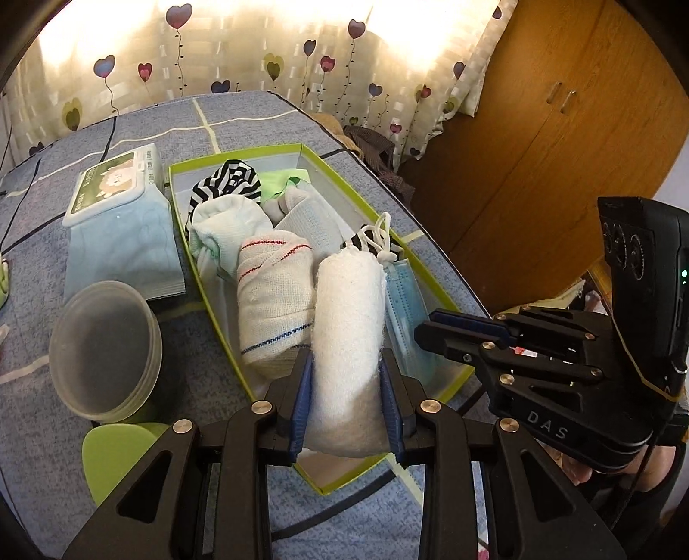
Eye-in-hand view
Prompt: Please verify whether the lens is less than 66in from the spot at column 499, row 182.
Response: yep

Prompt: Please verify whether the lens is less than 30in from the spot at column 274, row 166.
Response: yep

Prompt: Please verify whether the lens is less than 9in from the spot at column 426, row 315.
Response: yep

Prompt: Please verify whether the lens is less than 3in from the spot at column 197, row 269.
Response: nope

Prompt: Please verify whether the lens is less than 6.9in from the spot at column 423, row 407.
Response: yep

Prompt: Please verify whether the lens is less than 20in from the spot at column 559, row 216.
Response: nope

